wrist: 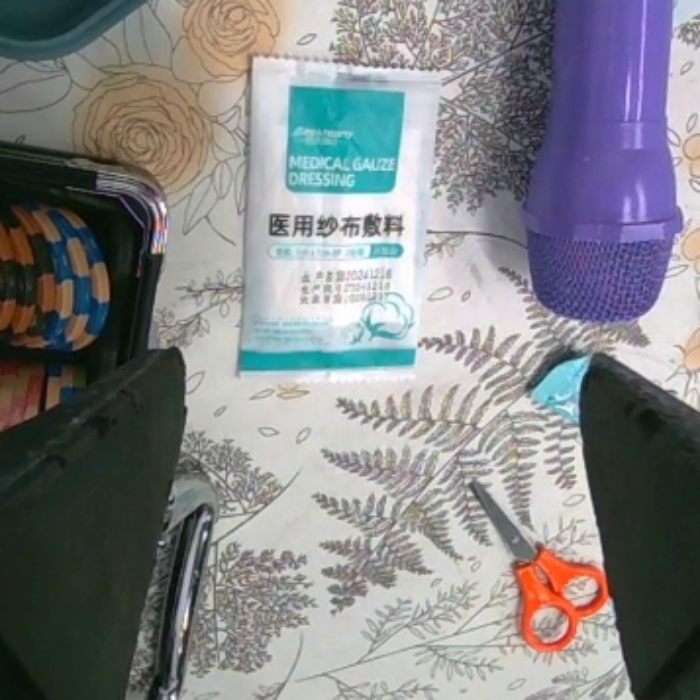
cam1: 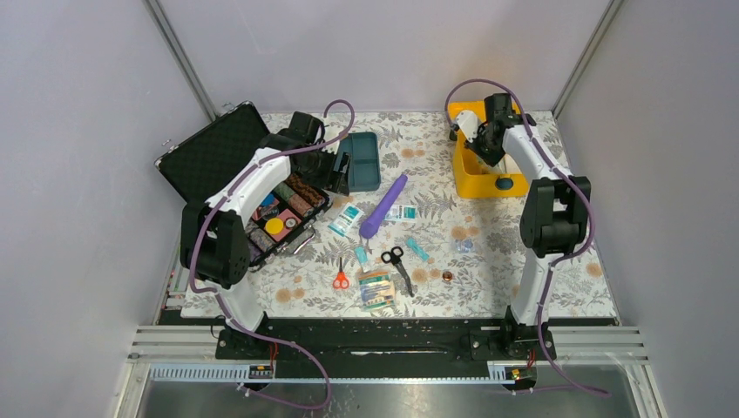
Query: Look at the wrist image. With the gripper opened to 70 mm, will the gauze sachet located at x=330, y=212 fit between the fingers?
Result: Yep
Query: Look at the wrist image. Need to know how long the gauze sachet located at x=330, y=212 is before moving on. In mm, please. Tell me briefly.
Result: Probably 98 mm.
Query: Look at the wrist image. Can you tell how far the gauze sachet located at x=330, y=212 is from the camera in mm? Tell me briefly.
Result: Close to 264 mm.
